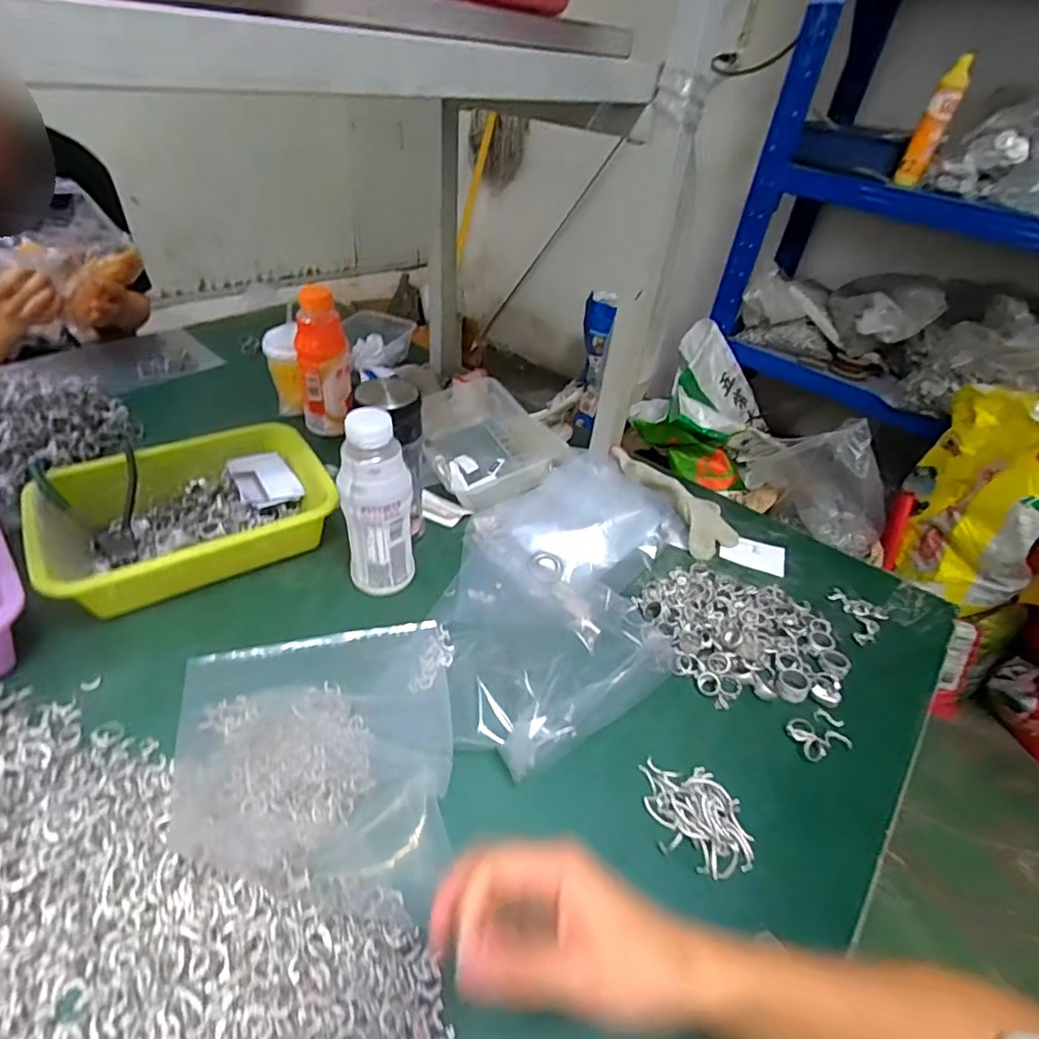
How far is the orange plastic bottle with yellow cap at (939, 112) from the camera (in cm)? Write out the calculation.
Opposite edges: (969, 52), (903, 187)
Real size: about 36.9 cm
Size in the image = sqrt((969 - 903)^2 + (187 - 52)^2) = 150 px
Focal length: about 570 px
Distance = focal length * real size / size in the image = 570 * 36.9 / 150 = 140.2 cm
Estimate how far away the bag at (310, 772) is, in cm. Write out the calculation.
Opposite edges: (415, 623), (415, 924)
Real size: about 23.5 cm
Size in the image = 924 - 623 = 301 px
Distance = focal length * real size / size in the image = 570 * 23.5 / 301 = 44.5 cm
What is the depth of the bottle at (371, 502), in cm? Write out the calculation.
Opposite edges: (363, 407), (391, 595)
Real size: about 18.4 cm
Size in the image = sqrt((391 - 363)^2 + (595 - 407)^2) = 190 px
Distance = focal length * real size / size in the image = 570 * 18.4 / 190 = 55.2 cm
